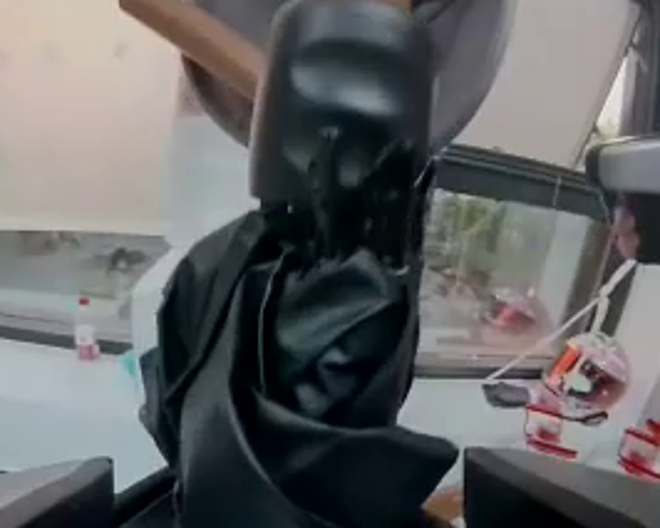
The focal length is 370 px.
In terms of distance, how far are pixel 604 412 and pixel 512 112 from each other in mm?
1045

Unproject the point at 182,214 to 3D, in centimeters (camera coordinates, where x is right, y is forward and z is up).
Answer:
(-20.3, 49.2, 7.0)

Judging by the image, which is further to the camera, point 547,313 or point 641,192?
point 547,313

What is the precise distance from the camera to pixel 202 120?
1.479 ft

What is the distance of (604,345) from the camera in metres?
1.064

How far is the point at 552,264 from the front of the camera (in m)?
1.376

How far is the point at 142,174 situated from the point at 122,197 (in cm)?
9.7

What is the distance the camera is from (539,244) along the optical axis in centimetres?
133.9

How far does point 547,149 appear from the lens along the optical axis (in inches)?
48.01

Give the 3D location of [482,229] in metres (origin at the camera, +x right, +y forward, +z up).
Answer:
(0.542, 1.287, 0.125)

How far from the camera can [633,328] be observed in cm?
118.0

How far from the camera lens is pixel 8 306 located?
1.112m

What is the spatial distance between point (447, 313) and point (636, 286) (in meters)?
0.722

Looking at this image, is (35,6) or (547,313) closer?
(35,6)

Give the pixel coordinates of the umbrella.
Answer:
(308, 459)

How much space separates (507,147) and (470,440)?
3.118 ft

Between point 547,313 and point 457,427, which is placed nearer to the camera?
point 457,427

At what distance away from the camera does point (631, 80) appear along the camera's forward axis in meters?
1.156
